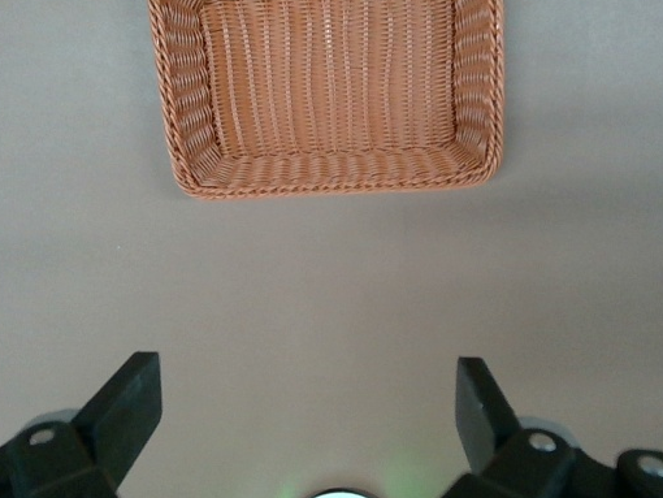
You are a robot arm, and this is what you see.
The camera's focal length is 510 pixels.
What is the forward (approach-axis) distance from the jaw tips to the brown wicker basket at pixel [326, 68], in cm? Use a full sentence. The forward distance from the fingertips along the tool axis to the brown wicker basket at pixel [326, 68] is 41 centimeters.
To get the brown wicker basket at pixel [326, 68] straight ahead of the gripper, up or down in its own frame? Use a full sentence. To aim directly at the brown wicker basket at pixel [326, 68], the end effector must shift, in its own frame, up.
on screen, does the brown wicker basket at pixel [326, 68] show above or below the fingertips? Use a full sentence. In the 2D image, the brown wicker basket at pixel [326, 68] is above the fingertips.
